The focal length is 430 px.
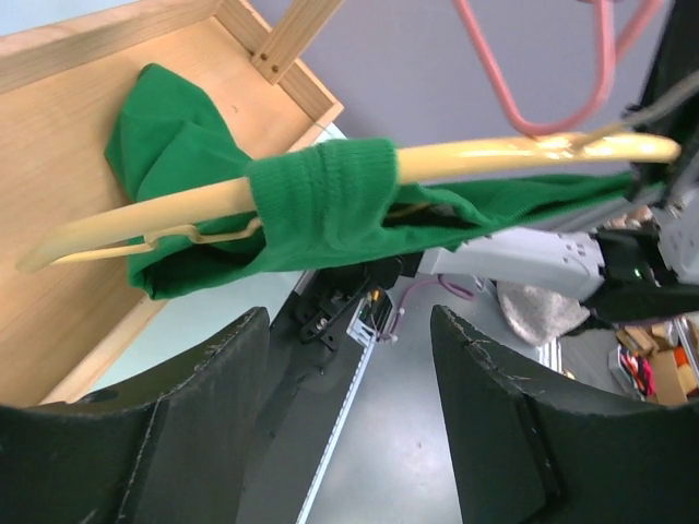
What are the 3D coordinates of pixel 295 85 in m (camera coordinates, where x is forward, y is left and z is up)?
(0.637, 0.087, 0.269)

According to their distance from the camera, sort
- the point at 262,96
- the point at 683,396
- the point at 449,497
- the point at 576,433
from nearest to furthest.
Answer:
1. the point at 576,433
2. the point at 449,497
3. the point at 262,96
4. the point at 683,396

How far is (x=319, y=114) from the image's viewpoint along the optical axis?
25.70 inches

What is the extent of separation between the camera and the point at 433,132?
2.384 ft

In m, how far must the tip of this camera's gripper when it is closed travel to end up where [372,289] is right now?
0.442

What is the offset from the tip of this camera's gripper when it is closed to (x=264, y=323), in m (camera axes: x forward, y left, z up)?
(-0.004, 0.028, -0.002)

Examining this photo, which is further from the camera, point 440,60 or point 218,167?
point 440,60

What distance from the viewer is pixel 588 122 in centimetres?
62.9

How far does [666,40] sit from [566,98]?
17.79 inches

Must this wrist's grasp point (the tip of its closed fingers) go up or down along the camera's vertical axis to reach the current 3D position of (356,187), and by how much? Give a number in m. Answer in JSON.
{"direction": "up", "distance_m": 0.044}

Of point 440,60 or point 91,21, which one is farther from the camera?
point 440,60

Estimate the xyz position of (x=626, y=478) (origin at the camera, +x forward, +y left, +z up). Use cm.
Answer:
(5.0, -3.2, -2.5)

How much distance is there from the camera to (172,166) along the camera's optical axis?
389 millimetres

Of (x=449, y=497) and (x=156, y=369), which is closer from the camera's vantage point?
(x=156, y=369)

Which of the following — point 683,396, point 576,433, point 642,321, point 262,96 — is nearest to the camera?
point 576,433

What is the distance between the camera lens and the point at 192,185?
0.389m

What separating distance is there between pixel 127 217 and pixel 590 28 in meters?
0.642

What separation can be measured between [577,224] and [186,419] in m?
0.765

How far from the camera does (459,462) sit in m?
0.113

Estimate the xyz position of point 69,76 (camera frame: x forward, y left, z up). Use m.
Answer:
(0.414, 0.279, 0.185)

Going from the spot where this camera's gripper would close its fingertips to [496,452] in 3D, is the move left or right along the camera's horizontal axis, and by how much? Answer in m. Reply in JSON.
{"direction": "right", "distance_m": 0.030}

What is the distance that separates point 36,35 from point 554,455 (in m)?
0.479

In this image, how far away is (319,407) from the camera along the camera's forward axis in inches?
17.88

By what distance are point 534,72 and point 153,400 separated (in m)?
0.691

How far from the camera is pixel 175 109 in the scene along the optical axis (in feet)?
1.424

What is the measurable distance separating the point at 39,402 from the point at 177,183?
0.199m

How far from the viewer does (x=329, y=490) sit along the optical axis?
421 millimetres
